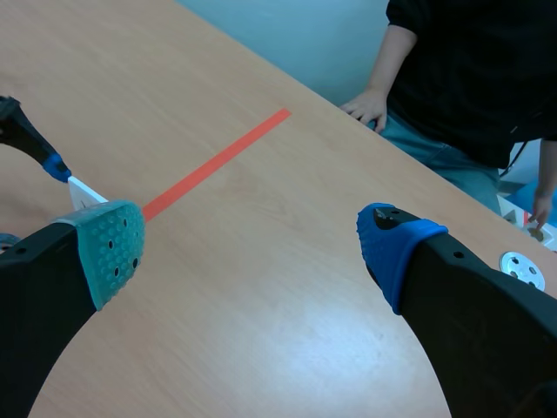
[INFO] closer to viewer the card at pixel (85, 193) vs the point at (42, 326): point at (42, 326)
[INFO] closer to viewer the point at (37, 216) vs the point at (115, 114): point at (37, 216)
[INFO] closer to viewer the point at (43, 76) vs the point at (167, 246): point at (167, 246)
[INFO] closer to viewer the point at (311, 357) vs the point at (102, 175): point at (311, 357)
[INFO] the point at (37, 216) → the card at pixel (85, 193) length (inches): 4
